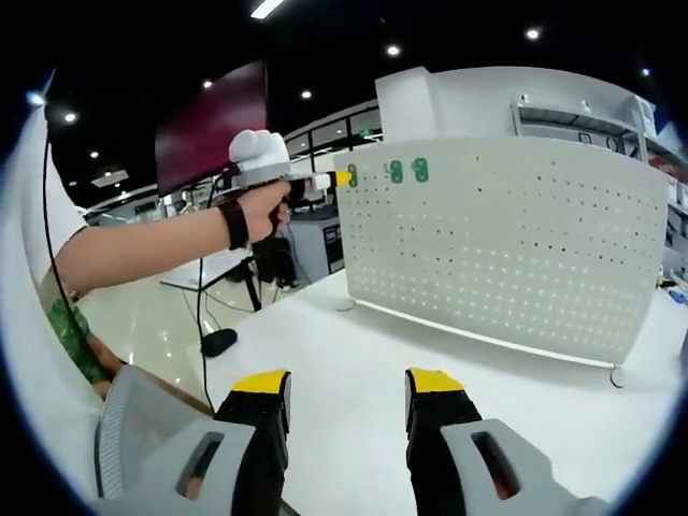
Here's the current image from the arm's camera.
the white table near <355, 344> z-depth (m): 0.43
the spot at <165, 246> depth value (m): 0.19
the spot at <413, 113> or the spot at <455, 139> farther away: spot at <413, 113>
